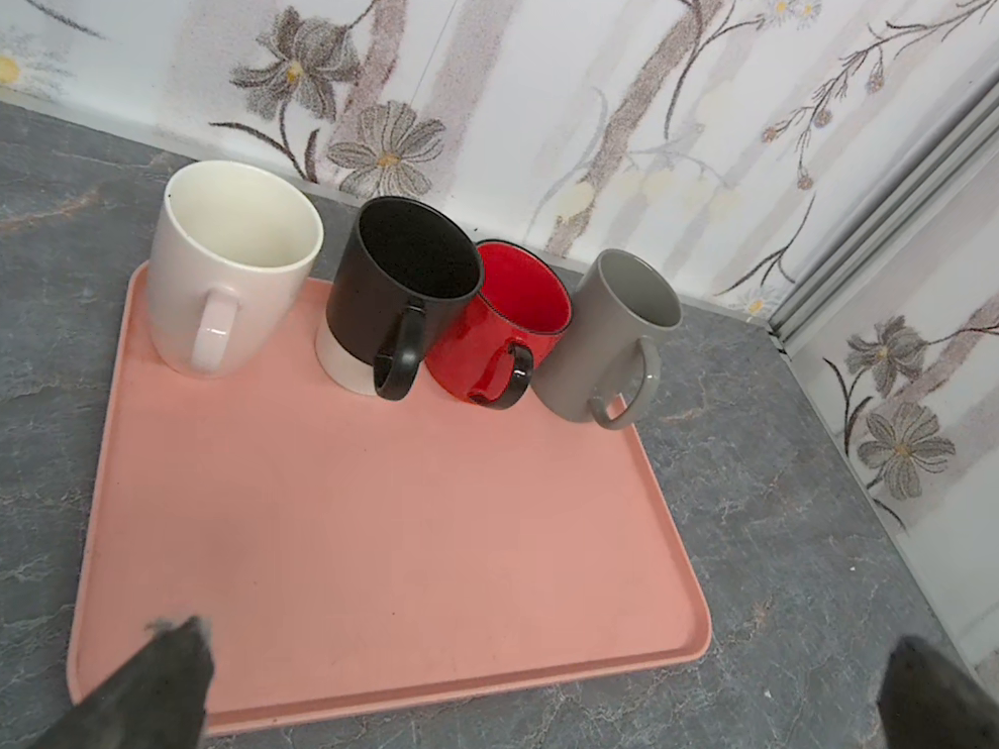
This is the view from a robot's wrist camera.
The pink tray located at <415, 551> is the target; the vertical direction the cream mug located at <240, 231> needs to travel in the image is down.
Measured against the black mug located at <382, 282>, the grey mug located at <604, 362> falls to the right in the image.
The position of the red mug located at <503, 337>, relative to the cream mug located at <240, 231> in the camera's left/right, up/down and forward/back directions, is 5.9 inches right, 2.5 inches down and 2.4 inches forward.
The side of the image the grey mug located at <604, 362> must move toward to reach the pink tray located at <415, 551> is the left.
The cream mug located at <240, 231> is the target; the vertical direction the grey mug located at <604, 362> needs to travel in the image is up.
